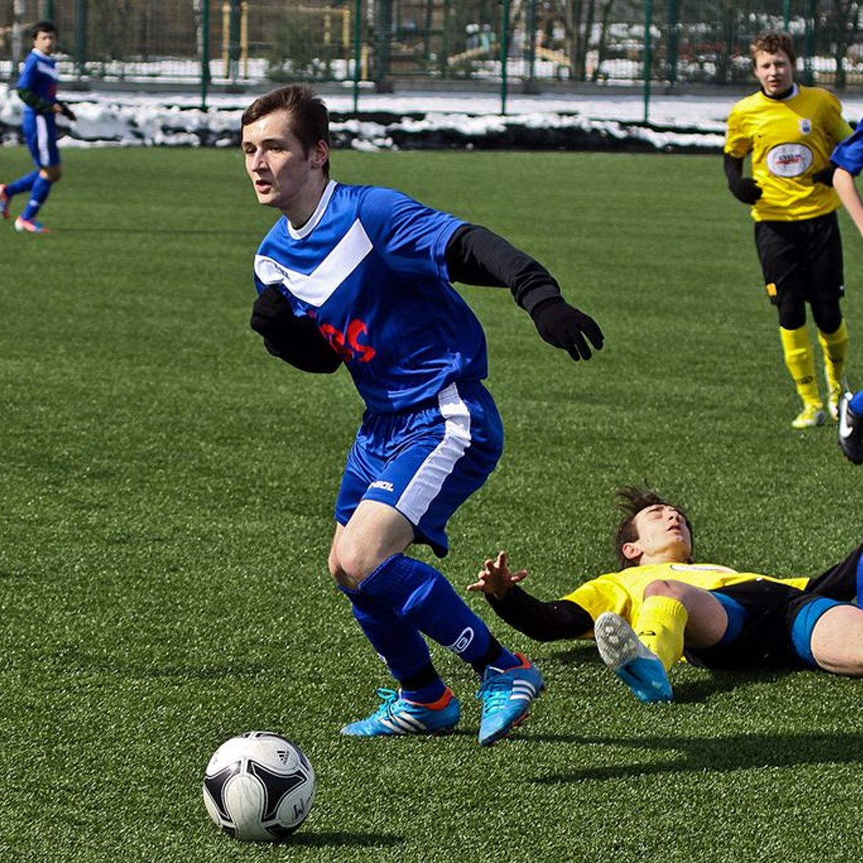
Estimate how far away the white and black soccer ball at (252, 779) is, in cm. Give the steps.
Edge pixels: (202, 786), (316, 786)
Real size ≈ 25.9 cm
Apparent size = 316 - 202 = 114 px
Focal length ≈ 3500 px
Depth = focal length · real size / apparent size = 3500 · 25.9 / 114 = 795.2 cm
